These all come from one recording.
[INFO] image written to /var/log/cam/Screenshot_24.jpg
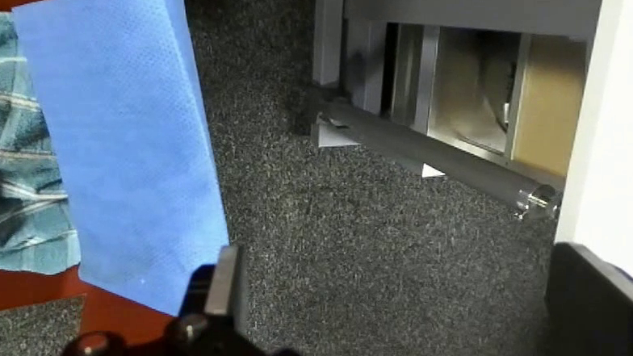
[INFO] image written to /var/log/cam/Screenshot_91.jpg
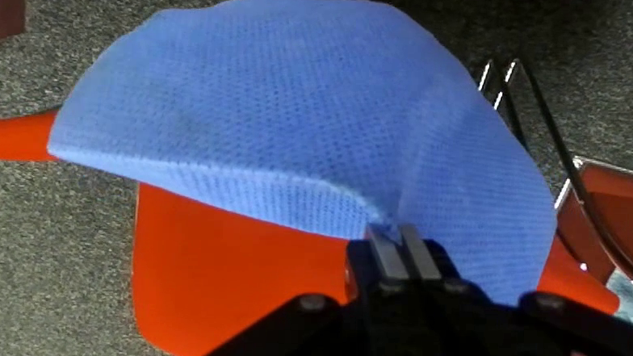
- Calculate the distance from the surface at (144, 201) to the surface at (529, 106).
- 70.1 centimetres
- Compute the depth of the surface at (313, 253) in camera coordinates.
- 69.6 centimetres
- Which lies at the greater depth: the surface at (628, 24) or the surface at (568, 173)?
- the surface at (628, 24)
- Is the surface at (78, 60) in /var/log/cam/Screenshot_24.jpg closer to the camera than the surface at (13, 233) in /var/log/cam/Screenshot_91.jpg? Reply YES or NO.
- YES
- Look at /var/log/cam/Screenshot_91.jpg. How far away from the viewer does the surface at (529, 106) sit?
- 102.5 centimetres
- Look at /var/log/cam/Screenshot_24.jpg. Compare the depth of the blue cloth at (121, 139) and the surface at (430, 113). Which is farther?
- the surface at (430, 113)
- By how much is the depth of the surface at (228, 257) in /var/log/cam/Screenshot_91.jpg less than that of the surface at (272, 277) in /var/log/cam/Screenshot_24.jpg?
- 60.2 centimetres
